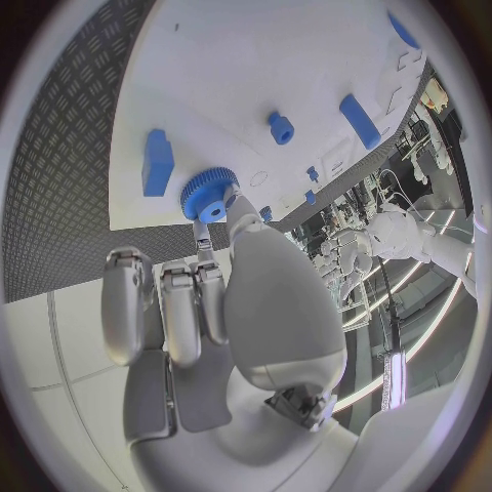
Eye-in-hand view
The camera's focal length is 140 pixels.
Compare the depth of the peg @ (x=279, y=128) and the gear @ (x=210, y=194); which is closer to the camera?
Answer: The peg is nearer.
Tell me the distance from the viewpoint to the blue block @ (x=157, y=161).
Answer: The camera is 5.3cm from the blue block @ (x=157, y=161).
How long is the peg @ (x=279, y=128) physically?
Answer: Best guess, 1.9cm.
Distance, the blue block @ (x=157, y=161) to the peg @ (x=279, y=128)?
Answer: About 6.8cm, straight-line.
